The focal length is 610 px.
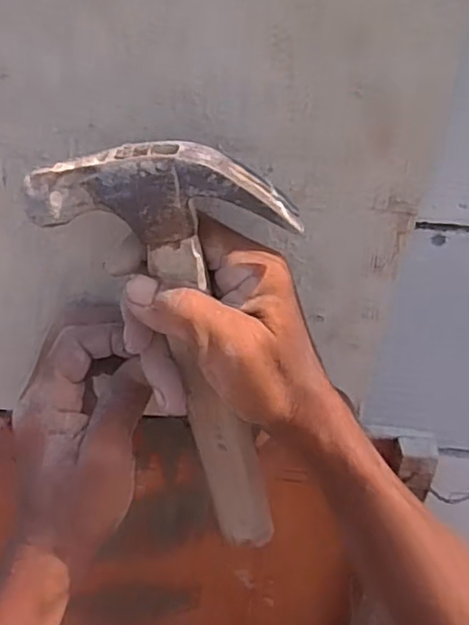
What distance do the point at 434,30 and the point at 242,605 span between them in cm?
54.5

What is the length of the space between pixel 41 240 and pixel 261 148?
14.8 centimetres

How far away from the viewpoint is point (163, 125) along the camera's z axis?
0.311m

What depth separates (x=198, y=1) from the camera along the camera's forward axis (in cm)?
26.9

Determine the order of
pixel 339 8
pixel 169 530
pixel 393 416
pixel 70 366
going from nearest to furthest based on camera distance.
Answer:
pixel 339 8, pixel 70 366, pixel 393 416, pixel 169 530

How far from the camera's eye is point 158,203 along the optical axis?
284 millimetres

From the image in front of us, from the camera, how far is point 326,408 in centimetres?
33.6

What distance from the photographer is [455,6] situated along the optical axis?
26.9 cm

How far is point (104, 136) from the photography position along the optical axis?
317mm

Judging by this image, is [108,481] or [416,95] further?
[108,481]

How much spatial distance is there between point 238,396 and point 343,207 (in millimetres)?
122

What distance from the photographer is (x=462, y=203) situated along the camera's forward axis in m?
0.350

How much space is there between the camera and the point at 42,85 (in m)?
0.298

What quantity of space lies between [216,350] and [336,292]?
0.380 ft

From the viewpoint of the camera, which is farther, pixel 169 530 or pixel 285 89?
pixel 169 530

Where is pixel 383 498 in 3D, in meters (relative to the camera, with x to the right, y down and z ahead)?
(0.075, 0.092, 0.332)

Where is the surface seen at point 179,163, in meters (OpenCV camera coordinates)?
(-0.026, -0.069, 0.273)

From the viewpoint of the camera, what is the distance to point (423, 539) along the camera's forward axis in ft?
1.091

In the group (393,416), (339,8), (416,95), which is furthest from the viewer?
(393,416)

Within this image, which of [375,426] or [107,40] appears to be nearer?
[107,40]

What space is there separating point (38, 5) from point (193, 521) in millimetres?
424

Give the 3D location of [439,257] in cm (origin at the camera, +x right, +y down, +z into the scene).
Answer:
(12.4, -3.5, 37.4)

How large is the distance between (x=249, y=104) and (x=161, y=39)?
55 millimetres
